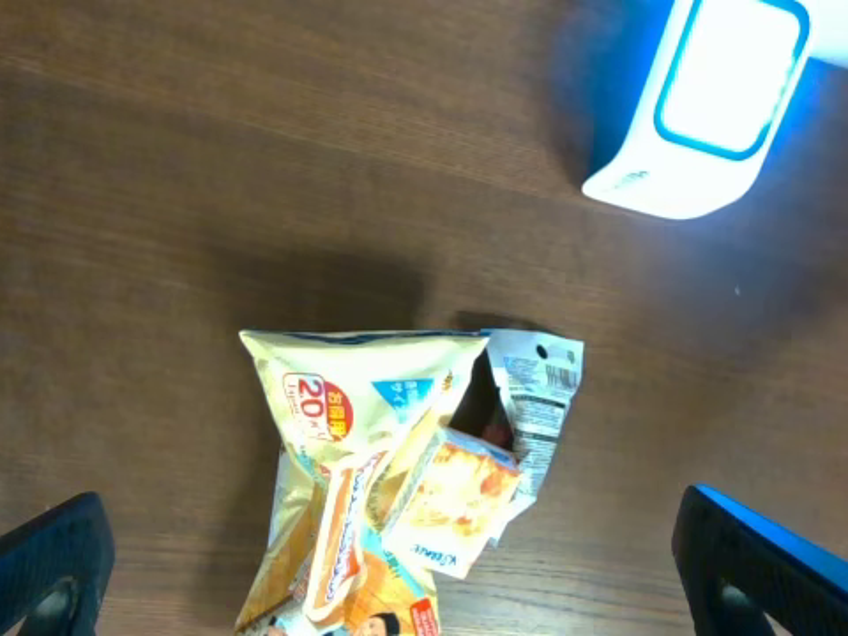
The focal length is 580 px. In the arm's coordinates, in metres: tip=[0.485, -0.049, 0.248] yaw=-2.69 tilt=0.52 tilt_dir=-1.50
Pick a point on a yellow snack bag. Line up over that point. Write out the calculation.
Yellow snack bag: pixel (363, 389)
Spot straight below the gripper: (315, 398)
Offset right in the picture ≈ 0.024 m
Offset up in the picture ≈ 0.003 m
Picture right, in the arm's axes = (cos(yaw), sin(yaw)) = (cos(-2.69), sin(-2.69)) = (-0.900, -0.436)
Picture up, in the arm's axes = (-sin(yaw), cos(yaw)) = (0.436, -0.900)
Move = offset right × picture right + offset up × picture up = 0.024 × (-0.900, -0.436) + 0.003 × (0.436, -0.900) = (-0.020, -0.013) m
Goal = tip + move = (0.485, -0.049) + (-0.020, -0.013) = (0.465, -0.062) m
Distance to move = √((-0.020)² + (-0.013)²) = 0.024 m
Lined up already (within 0.02 m)? 0.024 ≥ 0.02, so no
